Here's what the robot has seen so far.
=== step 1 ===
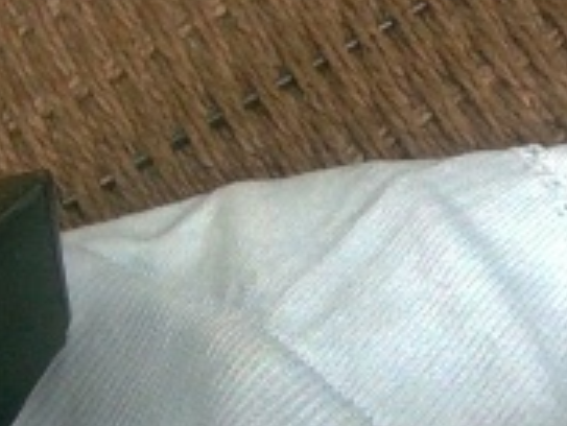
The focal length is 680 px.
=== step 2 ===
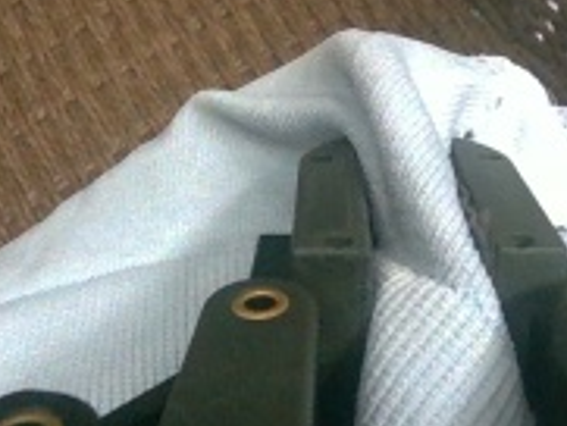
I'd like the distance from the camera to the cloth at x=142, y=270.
Around 5.3 inches.

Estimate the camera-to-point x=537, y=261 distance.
It's roughly 3.1 inches from the lens.

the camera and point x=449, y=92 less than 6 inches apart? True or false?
true

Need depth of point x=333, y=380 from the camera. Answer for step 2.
About 3.1 inches from the camera.

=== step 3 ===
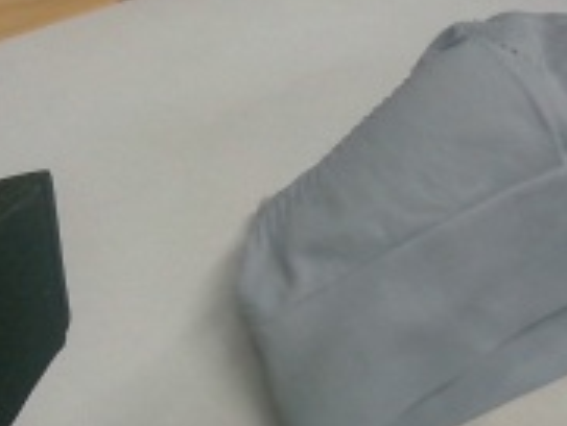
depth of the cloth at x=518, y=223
10.2 inches.

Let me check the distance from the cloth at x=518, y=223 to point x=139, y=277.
approx 6.4 inches

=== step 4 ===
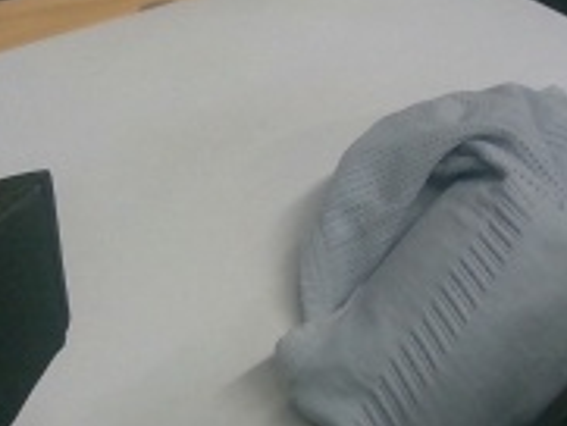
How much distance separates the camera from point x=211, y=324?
About 11.7 inches from the camera.

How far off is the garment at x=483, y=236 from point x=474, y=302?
~1.0 inches

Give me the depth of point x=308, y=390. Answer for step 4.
10.0 inches or so.

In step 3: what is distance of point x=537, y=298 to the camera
It's roughly 10.6 inches from the lens.

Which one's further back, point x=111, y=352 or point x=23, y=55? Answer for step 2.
The farther one is point x=23, y=55.

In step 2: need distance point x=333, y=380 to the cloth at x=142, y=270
They're about 2.5 inches apart.

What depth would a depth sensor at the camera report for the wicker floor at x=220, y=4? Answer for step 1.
7.3 inches, roughly.

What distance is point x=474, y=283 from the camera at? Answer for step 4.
Approximately 9.7 inches.

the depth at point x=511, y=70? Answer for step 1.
Approximately 6.9 inches.

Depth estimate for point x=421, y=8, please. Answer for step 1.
The depth is 7.1 inches.

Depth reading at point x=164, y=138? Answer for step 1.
That's 7.0 inches.

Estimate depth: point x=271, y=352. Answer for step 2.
Somewhere near 2.6 inches.

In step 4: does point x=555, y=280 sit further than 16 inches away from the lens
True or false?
false

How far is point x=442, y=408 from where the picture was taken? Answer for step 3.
10.5 inches from the camera.

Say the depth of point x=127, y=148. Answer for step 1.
I'd say 7.0 inches.

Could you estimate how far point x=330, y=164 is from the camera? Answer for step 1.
Maybe 6.8 inches.

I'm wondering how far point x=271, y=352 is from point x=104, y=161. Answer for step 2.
approx 7.4 inches

